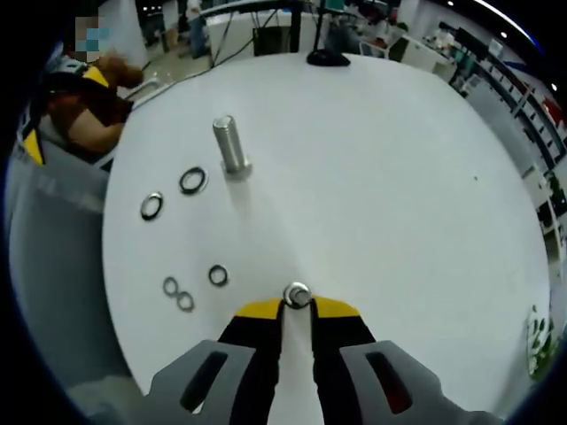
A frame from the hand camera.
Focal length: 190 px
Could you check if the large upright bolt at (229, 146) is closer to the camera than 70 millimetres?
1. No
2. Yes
1.
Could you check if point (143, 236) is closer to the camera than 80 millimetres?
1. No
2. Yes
1.
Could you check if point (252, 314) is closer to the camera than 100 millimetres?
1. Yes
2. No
1.
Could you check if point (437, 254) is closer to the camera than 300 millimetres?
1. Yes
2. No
1.
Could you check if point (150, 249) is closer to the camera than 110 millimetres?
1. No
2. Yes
1.
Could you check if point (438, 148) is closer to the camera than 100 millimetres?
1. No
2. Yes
1.
